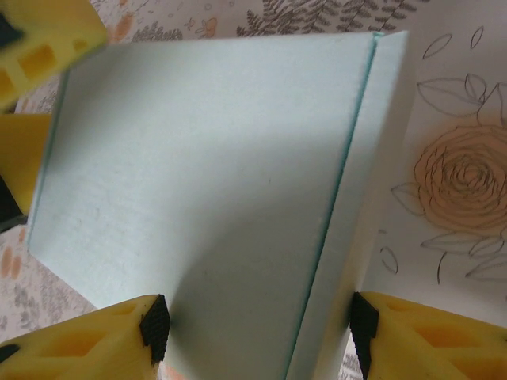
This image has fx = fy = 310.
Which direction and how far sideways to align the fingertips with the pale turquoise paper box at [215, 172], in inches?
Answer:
left 0.5 inches
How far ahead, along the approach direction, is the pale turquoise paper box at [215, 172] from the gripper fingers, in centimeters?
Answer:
1.9 centimeters
